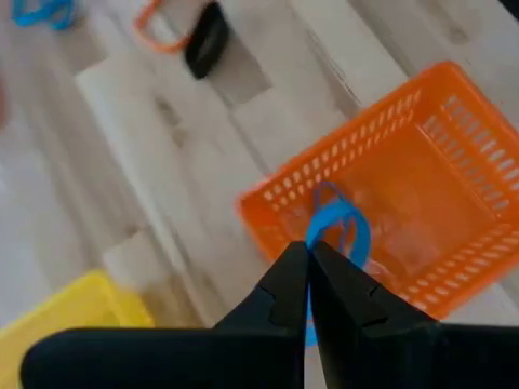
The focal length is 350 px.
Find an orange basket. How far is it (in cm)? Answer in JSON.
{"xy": [464, 201], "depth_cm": 23.5}
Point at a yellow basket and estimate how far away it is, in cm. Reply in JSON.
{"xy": [92, 304], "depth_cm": 21.8}
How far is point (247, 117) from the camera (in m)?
0.26
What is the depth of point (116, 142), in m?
0.27
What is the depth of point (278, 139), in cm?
25.7
